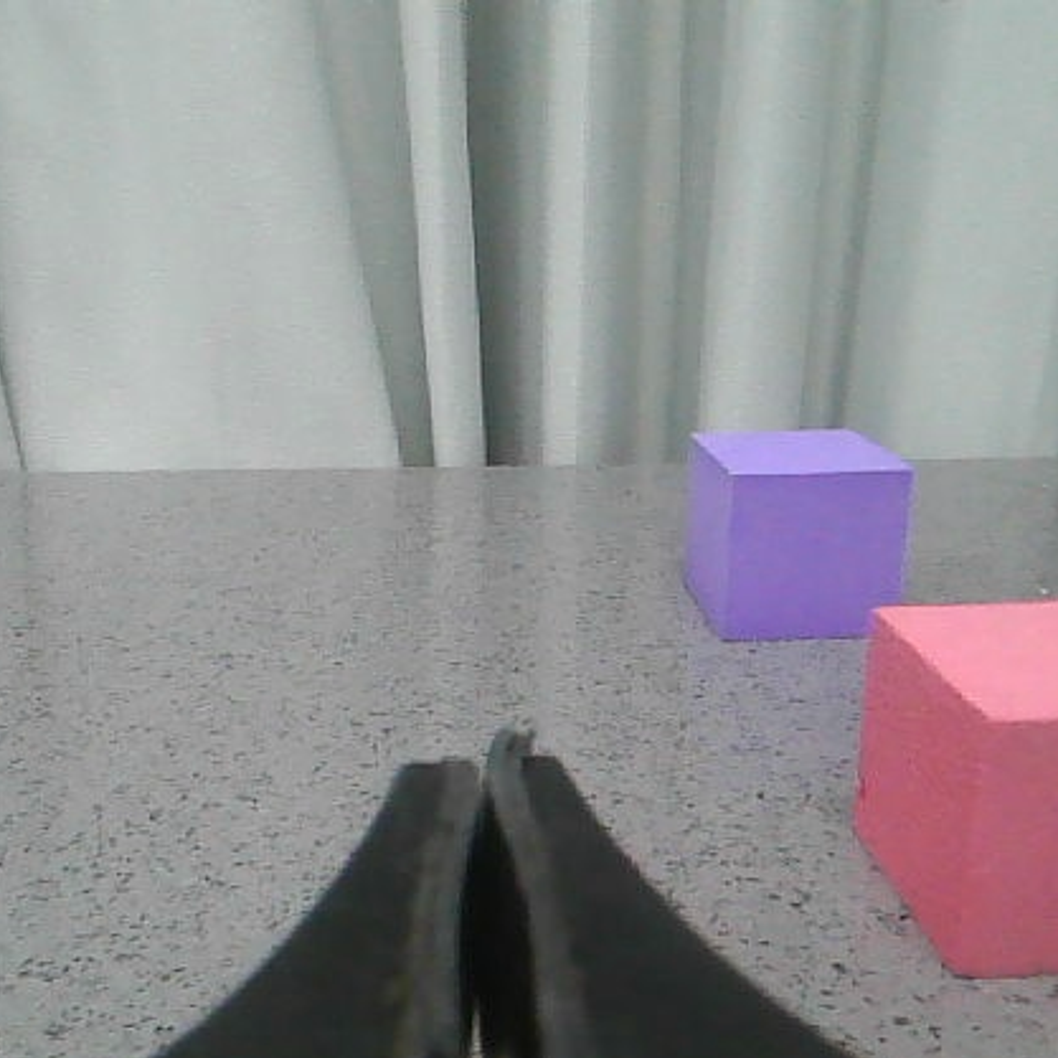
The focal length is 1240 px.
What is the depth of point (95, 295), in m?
0.628
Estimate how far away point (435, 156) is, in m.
0.609
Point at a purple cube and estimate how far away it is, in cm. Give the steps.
Pixel: (797, 526)
Edges: (686, 535), (907, 535)
Size in the image = 907 - 686 = 221 px
True size ≈ 8.0 cm
Distance from the camera = focal length * true size / size in the image = 1240 * 8.0 / 221 = 44.9 cm
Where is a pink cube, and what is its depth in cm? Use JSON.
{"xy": [1056, 785], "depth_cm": 24.2}
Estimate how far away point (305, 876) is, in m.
0.296
